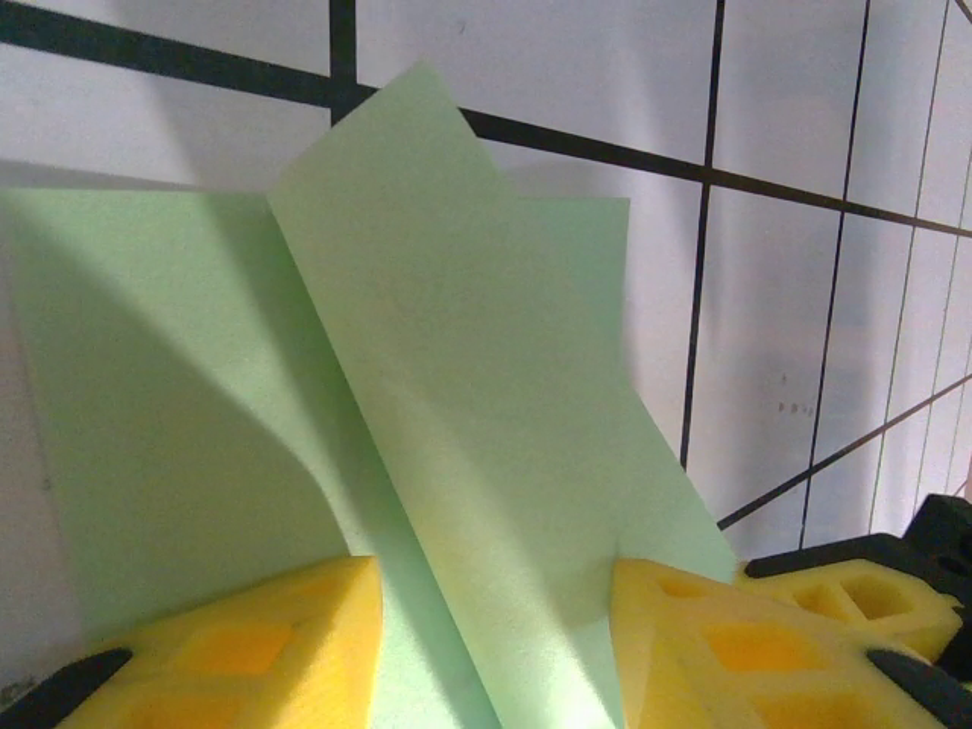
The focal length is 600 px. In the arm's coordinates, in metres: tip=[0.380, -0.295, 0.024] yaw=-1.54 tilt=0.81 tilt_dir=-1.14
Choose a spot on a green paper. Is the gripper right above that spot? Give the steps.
Green paper: pixel (535, 471)
Where the gripper would land: (492, 586)
Gap right in the picture ≈ 0.000 m
Gap up in the picture ≈ 0.021 m
Picture right, in the arm's axes = (cos(yaw), sin(yaw)) = (cos(-1.54), sin(-1.54)) = (0.031, -1.000)
Picture up, in the arm's axes = (-sin(yaw), cos(yaw)) = (1.000, 0.031)
Move = gap right · picture right + gap up · picture up = 0.000 · (0.031, -1.000) + 0.021 · (1.000, 0.031) = (0.021, 0.001) m
Goal = tip + move = (0.380, -0.295) + (0.021, 0.001) = (0.401, -0.294) m
Distance to move = √(0.021² + 0.001²) = 0.021 m
Lined up (within 0.02 m)? 0.021 ≥ 0.02, so no
